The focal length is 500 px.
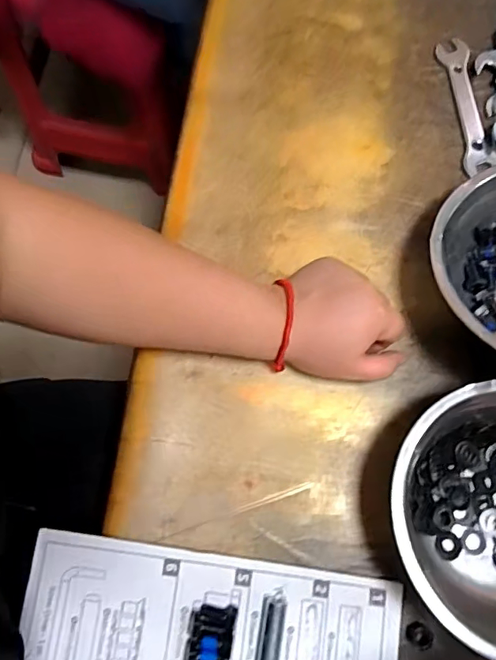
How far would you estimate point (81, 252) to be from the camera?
33.1 centimetres

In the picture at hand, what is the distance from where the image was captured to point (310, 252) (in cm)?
45.1

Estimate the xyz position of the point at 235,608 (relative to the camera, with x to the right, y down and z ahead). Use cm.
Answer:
(-0.9, 20.8, 37.0)

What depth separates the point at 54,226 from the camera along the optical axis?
319mm

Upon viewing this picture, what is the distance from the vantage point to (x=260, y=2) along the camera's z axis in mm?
517

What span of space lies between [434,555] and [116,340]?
294 mm

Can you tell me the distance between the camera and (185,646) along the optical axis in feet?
1.198

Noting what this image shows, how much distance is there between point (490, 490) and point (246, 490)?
0.196 meters

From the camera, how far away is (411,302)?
1.437 feet

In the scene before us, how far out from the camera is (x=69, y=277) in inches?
13.13

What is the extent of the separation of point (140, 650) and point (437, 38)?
0.614m

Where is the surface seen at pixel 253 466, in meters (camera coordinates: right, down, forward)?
(0.005, 0.112, 0.405)

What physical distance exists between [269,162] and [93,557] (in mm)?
369

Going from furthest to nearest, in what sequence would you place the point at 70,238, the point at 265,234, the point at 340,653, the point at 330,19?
the point at 330,19
the point at 265,234
the point at 340,653
the point at 70,238

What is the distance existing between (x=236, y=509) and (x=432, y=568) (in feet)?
0.510

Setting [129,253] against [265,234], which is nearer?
[129,253]

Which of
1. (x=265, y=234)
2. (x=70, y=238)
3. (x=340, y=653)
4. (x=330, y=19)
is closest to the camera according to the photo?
(x=70, y=238)

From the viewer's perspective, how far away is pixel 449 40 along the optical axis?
0.509 metres

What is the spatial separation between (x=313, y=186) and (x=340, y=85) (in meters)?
0.110

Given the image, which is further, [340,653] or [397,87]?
[397,87]

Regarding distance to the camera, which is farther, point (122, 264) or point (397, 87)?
point (397, 87)

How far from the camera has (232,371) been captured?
16.62 inches

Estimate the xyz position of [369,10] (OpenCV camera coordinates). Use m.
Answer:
(0.122, -0.322, 0.511)
